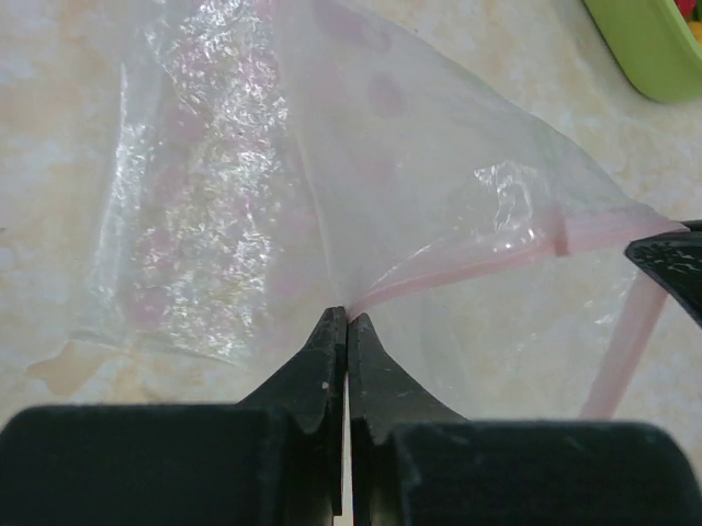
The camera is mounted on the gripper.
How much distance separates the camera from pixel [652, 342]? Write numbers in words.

Forty-three centimetres.

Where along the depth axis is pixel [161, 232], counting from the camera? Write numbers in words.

Thirty-two centimetres.

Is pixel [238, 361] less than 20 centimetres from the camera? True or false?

False.

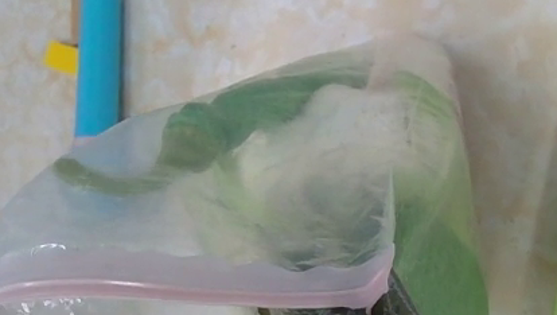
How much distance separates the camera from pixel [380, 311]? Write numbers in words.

Eleven centimetres.

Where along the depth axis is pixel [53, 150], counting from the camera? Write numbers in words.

Fifty-nine centimetres.

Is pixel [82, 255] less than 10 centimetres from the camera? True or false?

False.

